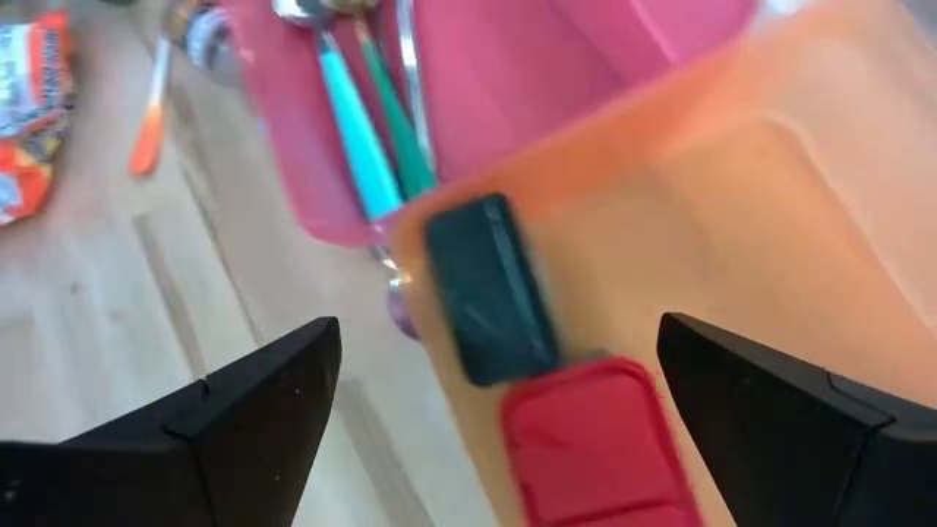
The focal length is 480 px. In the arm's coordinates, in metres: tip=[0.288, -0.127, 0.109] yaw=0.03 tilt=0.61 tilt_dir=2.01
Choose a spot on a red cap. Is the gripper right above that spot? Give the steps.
Red cap: at (598, 445)
Spot straight below the gripper: (533, 344)
Gap right in the picture ≈ 0.017 m
Gap up in the picture ≈ -0.029 m
Picture right, in the arm's axes = (cos(yaw), sin(yaw)) = (cos(0.03), sin(0.03)) = (1.000, 0.030)
Picture up, in the arm's axes = (-sin(yaw), cos(yaw)) = (-0.030, 1.000)
Move = gap right · picture right + gap up · picture up = 0.017 · (1.000, 0.030) + (-0.029) · (-0.030, 1.000) = (0.018, -0.028) m
New position = tip + move = (0.288, -0.127) + (0.018, -0.028) = (0.306, -0.155) m
Distance to move = √(0.018² + (-0.028)²) = 0.033 m
Lined up (within 0.02 m)? 0.033 ≥ 0.02, so no
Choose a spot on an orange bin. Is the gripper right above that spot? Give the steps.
Orange bin: at (762, 174)
Spot straight below the gripper: (533, 344)
Gap right in the picture ≈ 0.094 m
Gap up in the picture ≈ 0.076 m
Picture right, in the arm's axes = (cos(yaw), sin(yaw)) = (cos(0.03), sin(0.03)) = (1.000, 0.030)
Picture up, in the arm's axes = (-sin(yaw), cos(yaw)) = (-0.030, 1.000)
Move = gap right · picture right + gap up · picture up = 0.094 · (1.000, 0.030) + 0.076 · (-0.030, 1.000) = (0.092, 0.079) m
New position = tip + move = (0.288, -0.127) + (0.092, 0.079) = (0.380, -0.048) m
Distance to move = √(0.092² + 0.079²) = 0.121 m
Lined up (within 0.02 m)? 0.121 ≥ 0.02, so no
